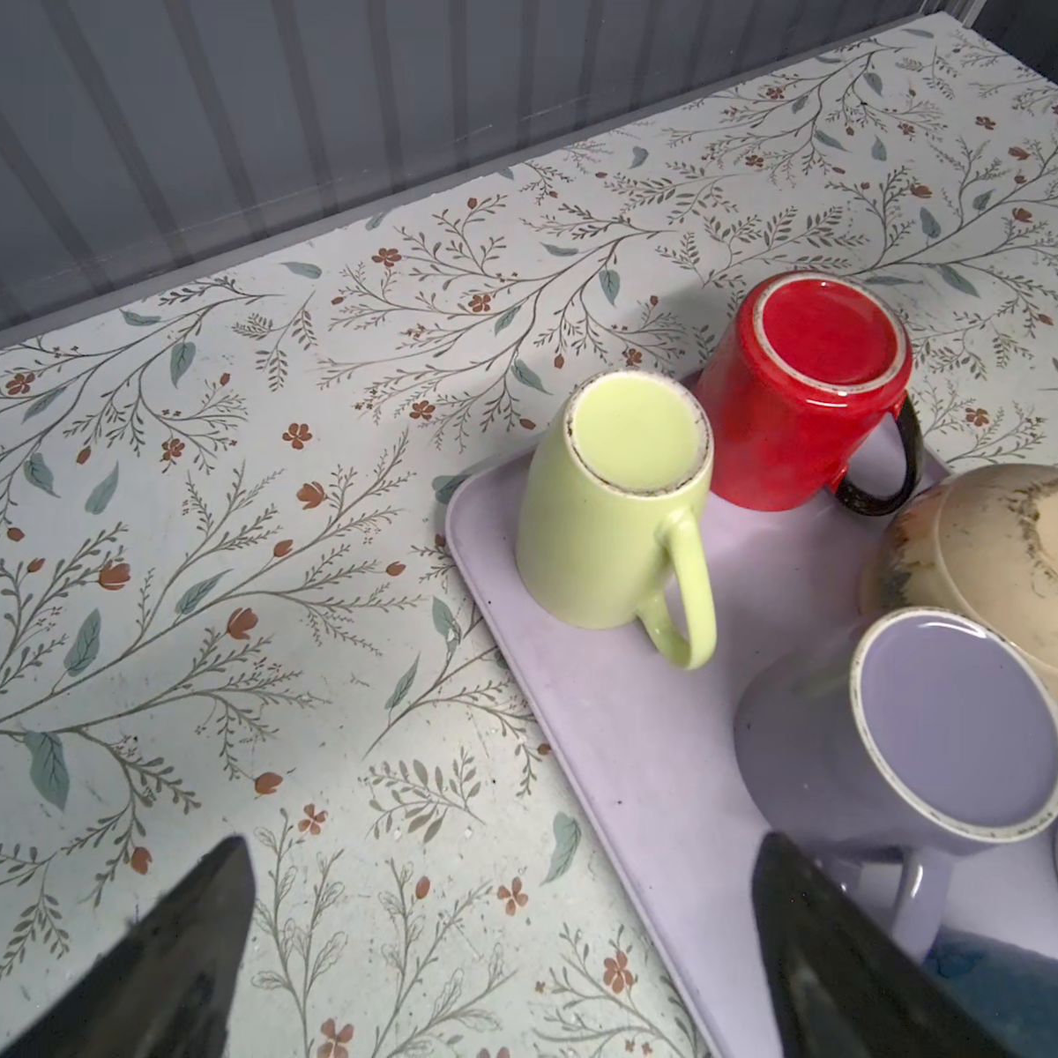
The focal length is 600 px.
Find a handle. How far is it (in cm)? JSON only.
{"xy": [867, 504], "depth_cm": 32.9}
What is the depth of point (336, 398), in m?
0.36
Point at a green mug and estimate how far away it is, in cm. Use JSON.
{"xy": [620, 468], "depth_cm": 22.2}
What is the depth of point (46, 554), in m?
0.31
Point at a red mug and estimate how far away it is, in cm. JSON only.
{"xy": [808, 372], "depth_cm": 26.6}
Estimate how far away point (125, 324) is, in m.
0.38
